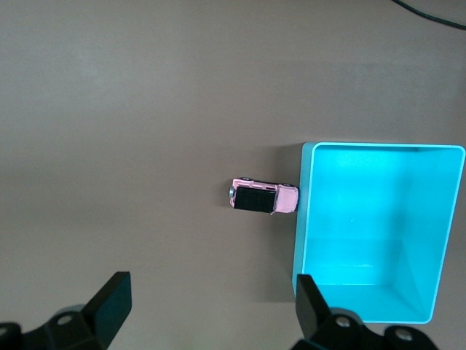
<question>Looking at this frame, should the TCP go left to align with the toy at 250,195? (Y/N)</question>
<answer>N</answer>
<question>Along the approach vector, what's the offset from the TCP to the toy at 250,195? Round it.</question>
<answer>Depth-wise, along the approach, the toy at 250,195 lies in front of the fingers by 34 cm.</answer>
